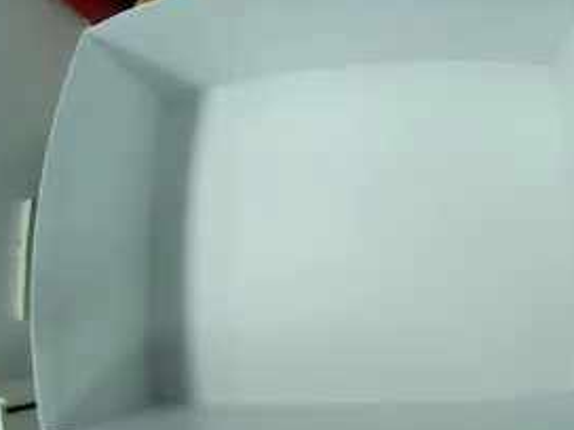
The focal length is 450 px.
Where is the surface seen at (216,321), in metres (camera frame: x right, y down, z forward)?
(-0.062, 0.086, 0.371)

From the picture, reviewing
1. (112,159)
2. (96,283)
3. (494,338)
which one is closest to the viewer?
(494,338)

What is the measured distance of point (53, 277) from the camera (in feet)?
0.943

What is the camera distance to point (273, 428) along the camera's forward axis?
24.8 cm

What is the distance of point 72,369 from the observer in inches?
11.36

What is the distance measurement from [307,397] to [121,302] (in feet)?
0.583

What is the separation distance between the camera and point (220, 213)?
0.393 meters

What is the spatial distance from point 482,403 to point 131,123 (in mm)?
379

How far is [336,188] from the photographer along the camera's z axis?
0.365 m

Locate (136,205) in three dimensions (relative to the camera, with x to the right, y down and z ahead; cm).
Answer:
(-13.9, -1.5, 39.6)

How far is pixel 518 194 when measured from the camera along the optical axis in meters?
0.320

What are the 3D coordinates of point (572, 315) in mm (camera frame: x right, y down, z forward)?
(217, 70, 284)

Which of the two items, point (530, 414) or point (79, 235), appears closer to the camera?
point (530, 414)

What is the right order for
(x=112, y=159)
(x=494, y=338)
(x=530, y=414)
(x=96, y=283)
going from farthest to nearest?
(x=112, y=159) → (x=96, y=283) → (x=494, y=338) → (x=530, y=414)

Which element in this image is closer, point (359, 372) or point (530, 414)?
point (530, 414)

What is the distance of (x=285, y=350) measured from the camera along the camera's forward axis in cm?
34.6

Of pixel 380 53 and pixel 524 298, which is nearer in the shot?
pixel 524 298

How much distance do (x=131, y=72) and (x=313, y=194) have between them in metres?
0.211

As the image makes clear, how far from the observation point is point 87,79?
33.0cm

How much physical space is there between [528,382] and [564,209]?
14.3 cm

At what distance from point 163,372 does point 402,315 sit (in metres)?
0.218

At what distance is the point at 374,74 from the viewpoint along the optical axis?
383mm

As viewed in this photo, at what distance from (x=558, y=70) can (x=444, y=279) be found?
210 millimetres
